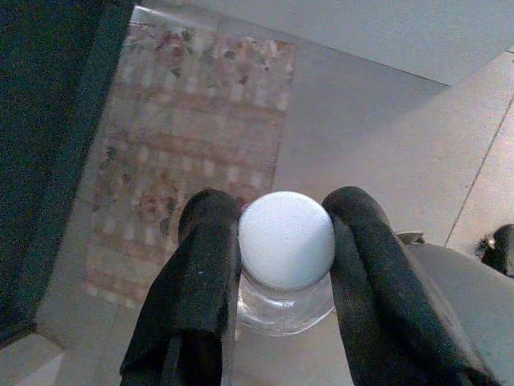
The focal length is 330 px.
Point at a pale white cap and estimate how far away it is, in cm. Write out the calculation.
Pixel: (286, 231)
Opposite edges: (286, 191), (286, 290)
Span in pixels = 290 - 191 = 99 px
Physical span ≈ 2.6 cm
Distance from the camera = focal length × physical span / span in pixels = 330 × 2.6 / 99 = 8.7 cm
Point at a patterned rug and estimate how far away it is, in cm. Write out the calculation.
Pixel: (197, 104)
Opposite edges: (104, 158), (270, 184)
Span in pixels = √((270 - 104)² + (184 - 158)²) = 168 px
Physical span ≈ 38.7 cm
Distance from the camera = focal length × physical span / span in pixels = 330 × 38.7 / 168 = 76.0 cm
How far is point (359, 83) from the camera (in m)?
0.65
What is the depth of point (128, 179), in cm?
74.3
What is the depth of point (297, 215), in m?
0.09
